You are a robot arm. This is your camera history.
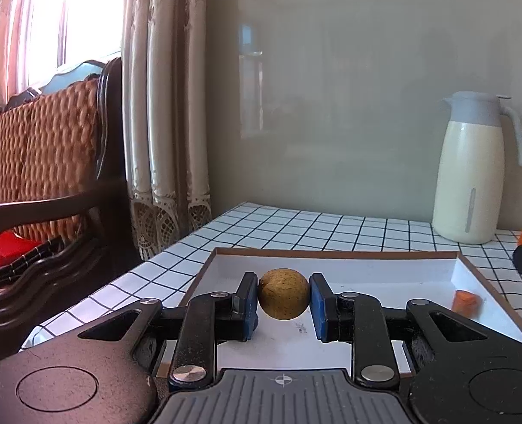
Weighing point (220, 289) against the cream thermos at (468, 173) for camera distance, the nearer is point (220, 289).
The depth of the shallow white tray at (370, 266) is 15.5 in.
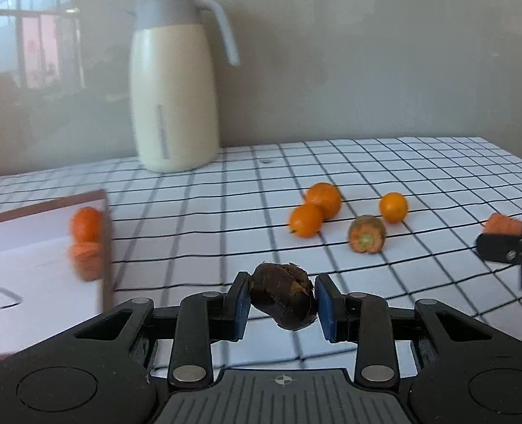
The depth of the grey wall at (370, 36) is 19.9 in.
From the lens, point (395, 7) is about 18.8 in away.
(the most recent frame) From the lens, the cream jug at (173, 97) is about 16.5 in away.
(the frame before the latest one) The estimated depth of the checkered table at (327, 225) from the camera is 24.6 in.
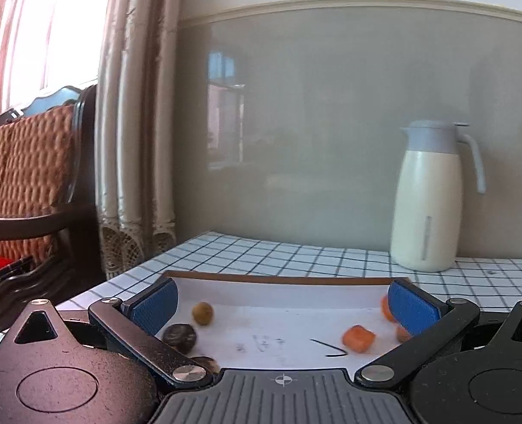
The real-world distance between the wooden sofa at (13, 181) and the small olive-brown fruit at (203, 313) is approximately 38.4 in.
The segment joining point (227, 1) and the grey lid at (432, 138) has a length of 24.1 in.
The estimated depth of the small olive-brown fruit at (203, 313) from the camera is 14.5 in.
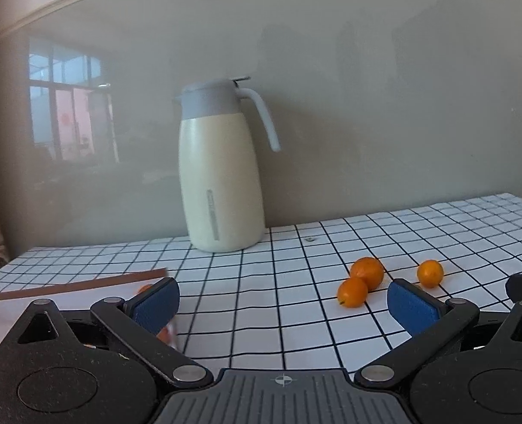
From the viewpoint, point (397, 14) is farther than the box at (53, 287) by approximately 7.7 in.
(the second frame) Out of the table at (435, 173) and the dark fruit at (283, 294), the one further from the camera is the table.
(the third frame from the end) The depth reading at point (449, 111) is 23.0 in.
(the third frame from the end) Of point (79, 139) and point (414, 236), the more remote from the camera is point (79, 139).
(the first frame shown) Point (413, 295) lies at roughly 14.4 in from the camera.
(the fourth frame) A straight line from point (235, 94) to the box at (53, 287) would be 15.2 in long.
